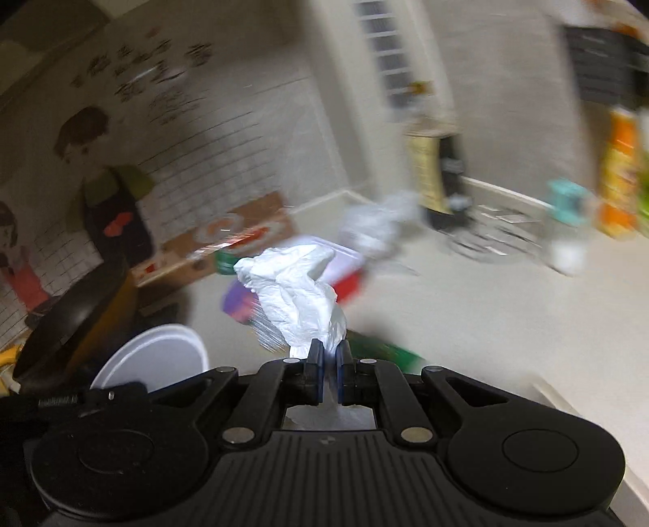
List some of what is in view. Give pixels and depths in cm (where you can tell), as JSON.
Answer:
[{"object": "black pan", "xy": [77, 312], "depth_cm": 48.0}, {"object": "brown pizza box", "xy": [227, 239], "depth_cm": 68.3}, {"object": "bottle", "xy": [568, 231], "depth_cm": 31.0}, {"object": "crumpled white tissue", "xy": [300, 292]}, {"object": "wire rack", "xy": [491, 235]}]

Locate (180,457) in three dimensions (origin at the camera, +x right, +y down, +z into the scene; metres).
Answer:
(-0.029, 0.036, 0.046)

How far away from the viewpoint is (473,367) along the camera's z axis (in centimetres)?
28.9

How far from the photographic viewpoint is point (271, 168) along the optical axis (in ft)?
2.12

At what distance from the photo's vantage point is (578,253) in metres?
0.32

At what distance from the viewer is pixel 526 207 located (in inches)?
16.60

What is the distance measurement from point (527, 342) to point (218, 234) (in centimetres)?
64.4

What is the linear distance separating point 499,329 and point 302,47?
2.115 ft

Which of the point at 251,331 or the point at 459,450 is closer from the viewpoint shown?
the point at 459,450

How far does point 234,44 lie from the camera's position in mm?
488

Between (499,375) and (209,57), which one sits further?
(209,57)

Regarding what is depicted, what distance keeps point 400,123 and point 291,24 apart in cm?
34.6

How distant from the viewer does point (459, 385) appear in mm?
76

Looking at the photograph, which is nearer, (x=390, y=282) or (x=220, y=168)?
(x=390, y=282)

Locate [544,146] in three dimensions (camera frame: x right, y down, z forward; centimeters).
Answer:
(33.0, -19.5, 34.2)

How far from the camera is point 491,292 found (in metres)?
0.37

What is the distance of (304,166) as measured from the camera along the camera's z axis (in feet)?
2.19

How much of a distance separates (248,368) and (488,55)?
0.61 meters
